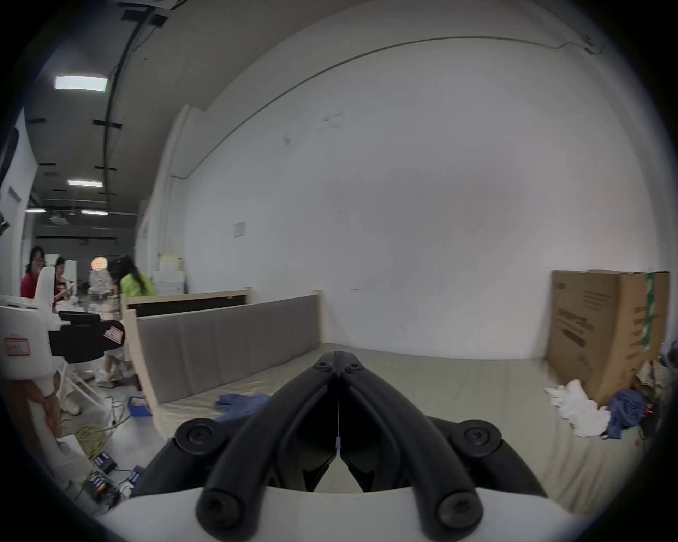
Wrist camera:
Prompt: Pixel column 301, row 235 or pixel column 429, row 240: which one is farther away from the camera?
A. pixel column 429, row 240
B. pixel column 301, row 235
Response: B

Prompt: What is the Euclidean distance between pixel column 272, row 306 and pixel column 453, row 252?
A. 46.7cm
B. 70.2cm
C. 105.5cm
Response: C

Prompt: Along the viewing direction, how far away is pixel column 453, row 252?
A. 145.0cm
B. 101.3cm
Response: B

Prompt: Looking at this photo, what's the depth of pixel column 272, row 306?
A. 104.9cm
B. 61.6cm
Response: A

Prompt: Tell me the distance between the camera and pixel column 213, row 161.
A. 264.0cm
B. 580.4cm
Response: A

Prompt: How distant is pixel column 429, row 240 from pixel column 301, row 235?
A. 50.3cm
B. 97.1cm
Response: B

Prompt: closer one? pixel column 448, row 381 / pixel column 204, row 303
A. pixel column 448, row 381
B. pixel column 204, row 303
Response: A

